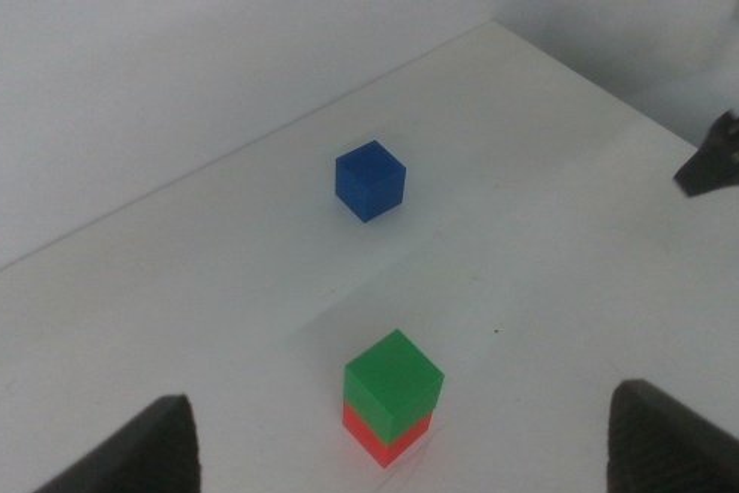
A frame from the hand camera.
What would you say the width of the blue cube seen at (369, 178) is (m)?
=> 0.075
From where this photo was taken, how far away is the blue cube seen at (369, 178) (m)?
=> 0.680
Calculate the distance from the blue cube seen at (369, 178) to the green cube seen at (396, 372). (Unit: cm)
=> 25.9
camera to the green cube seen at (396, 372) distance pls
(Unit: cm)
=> 48.3
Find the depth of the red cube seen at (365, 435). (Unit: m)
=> 0.532
